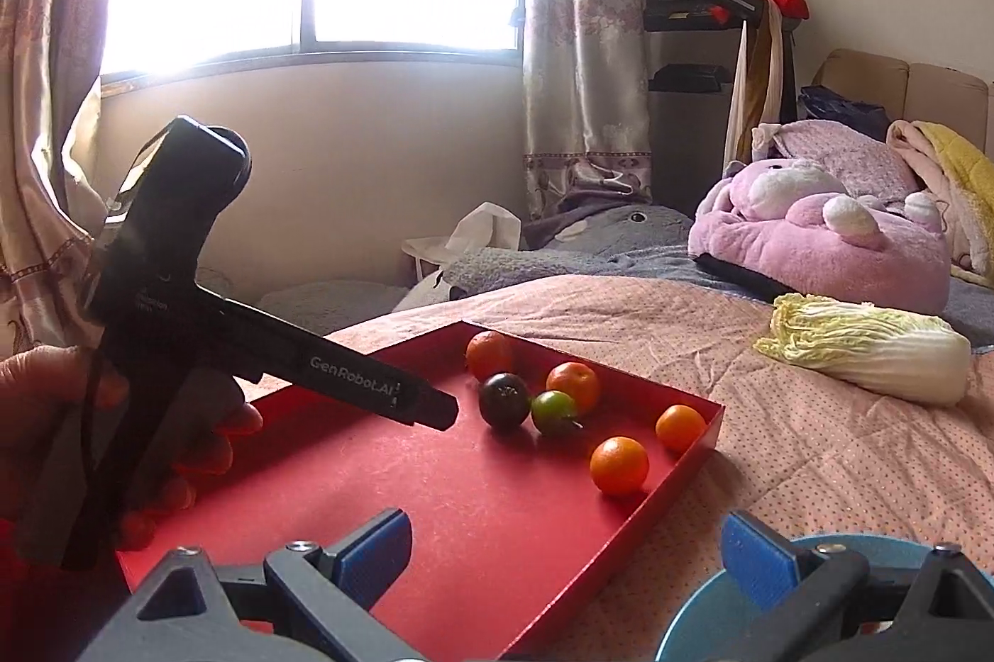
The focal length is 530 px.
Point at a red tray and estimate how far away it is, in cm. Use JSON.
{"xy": [518, 538], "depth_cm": 26.6}
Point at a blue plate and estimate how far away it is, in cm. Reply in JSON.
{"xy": [715, 612], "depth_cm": 20.7}
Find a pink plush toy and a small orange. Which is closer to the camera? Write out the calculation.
Pink plush toy: at (786, 221), depth ≈ 60.5 cm
Small orange: at (621, 464), depth ≈ 29.0 cm
Depths: 29.0 < 60.5
Answer: small orange
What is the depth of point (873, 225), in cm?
48.6
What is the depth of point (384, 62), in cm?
116.1
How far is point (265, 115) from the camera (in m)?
0.994
